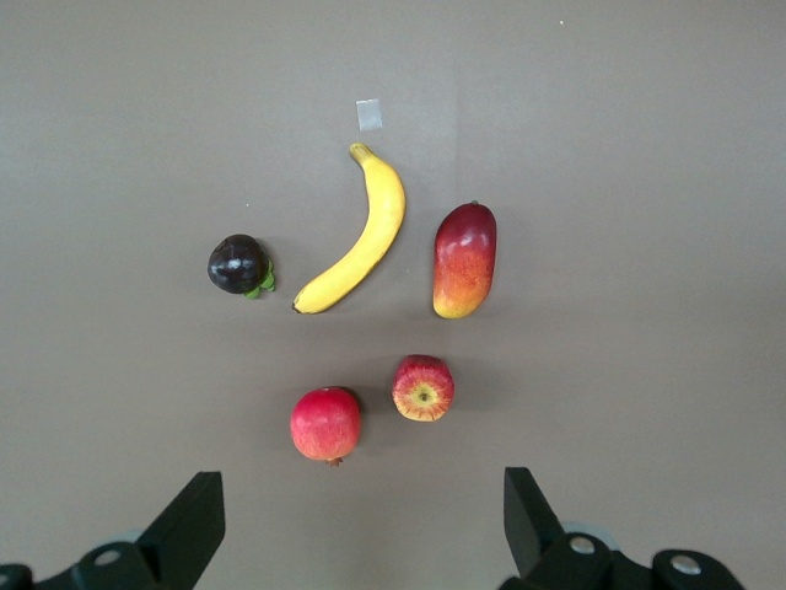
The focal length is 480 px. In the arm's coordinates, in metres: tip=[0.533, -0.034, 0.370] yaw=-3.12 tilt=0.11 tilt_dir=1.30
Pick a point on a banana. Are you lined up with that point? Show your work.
Banana: at (326, 289)
Spot straight below the gripper: (398, 290)
Offset right in the picture ≈ -0.075 m
Offset up in the picture ≈ 0.009 m
Picture right, in the arm's axes = (cos(yaw), sin(yaw)) = (cos(-3.12), sin(-3.12)) = (-1.000, -0.022)
Picture up, in the arm's axes = (-sin(yaw), cos(yaw)) = (0.022, -1.000)
Move = offset right · picture right + offset up · picture up = -0.075 · (-1.000, -0.022) + 0.009 · (0.022, -1.000) = (0.075, -0.007) m
Goal = tip + move = (0.533, -0.034) + (0.075, -0.007) = (0.608, -0.041) m
Distance to move = √(0.075² + (-0.007)²) = 0.075 m
Lined up (within 0.02 m)? 0.075 ≥ 0.02, so no
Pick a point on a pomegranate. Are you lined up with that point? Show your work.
Pomegranate: at (326, 417)
Spot straight below the gripper: (398, 290)
Offset right in the picture ≈ -0.078 m
Offset up in the picture ≈ -0.124 m
Picture right, in the arm's axes = (cos(yaw), sin(yaw)) = (cos(-3.12), sin(-3.12)) = (-1.000, -0.022)
Picture up, in the arm's axes = (-sin(yaw), cos(yaw)) = (0.022, -1.000)
Move = offset right · picture right + offset up · picture up = -0.078 · (-1.000, -0.022) + (-0.124) · (0.022, -1.000) = (0.075, 0.126) m
Goal = tip + move = (0.533, -0.034) + (0.075, 0.126) = (0.608, 0.092) m
Distance to move = √(0.075² + 0.126²) = 0.147 m
Lined up (within 0.02 m)? 0.147 ≥ 0.02, so no
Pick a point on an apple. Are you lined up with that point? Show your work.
Apple: at (424, 387)
Spot straight below the gripper: (398, 290)
Offset right in the picture ≈ 0.026 m
Offset up in the picture ≈ -0.093 m
Picture right, in the arm's axes = (cos(yaw), sin(yaw)) = (cos(-3.12), sin(-3.12)) = (-1.000, -0.022)
Picture up, in the arm's axes = (-sin(yaw), cos(yaw)) = (0.022, -1.000)
Move = offset right · picture right + offset up · picture up = 0.026 · (-1.000, -0.022) + (-0.093) · (0.022, -1.000) = (-0.028, 0.092) m
Goal = tip + move = (0.533, -0.034) + (-0.028, 0.092) = (0.505, 0.058) m
Distance to move = √((-0.028)² + 0.092²) = 0.096 m
Lined up (within 0.02 m)? 0.096 ≥ 0.02, so no
